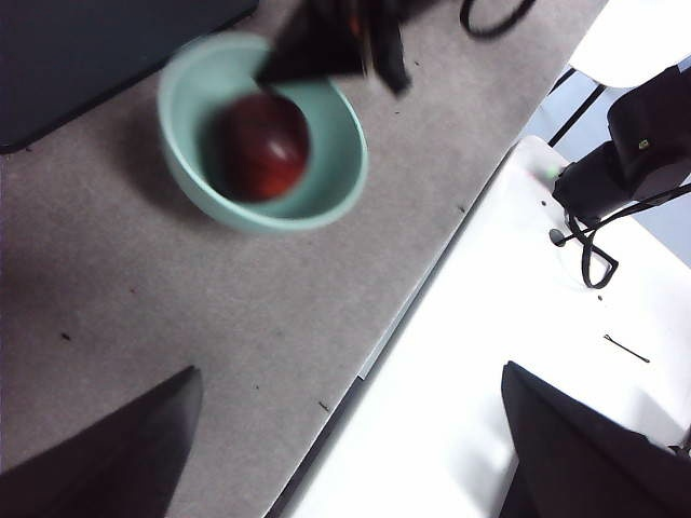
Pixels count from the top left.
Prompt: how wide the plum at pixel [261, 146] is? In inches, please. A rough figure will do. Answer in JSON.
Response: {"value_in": 2}

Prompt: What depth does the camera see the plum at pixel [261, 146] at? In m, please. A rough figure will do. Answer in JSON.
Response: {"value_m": 0.30}

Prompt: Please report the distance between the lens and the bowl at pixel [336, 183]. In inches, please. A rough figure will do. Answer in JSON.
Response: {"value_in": 13}

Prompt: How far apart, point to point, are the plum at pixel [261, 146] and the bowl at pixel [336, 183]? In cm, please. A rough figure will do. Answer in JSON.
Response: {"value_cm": 6}

